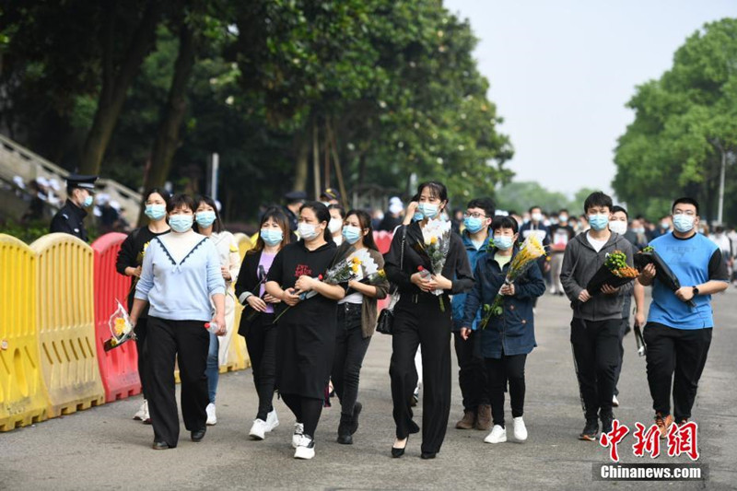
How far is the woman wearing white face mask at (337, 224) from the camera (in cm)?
1790.1
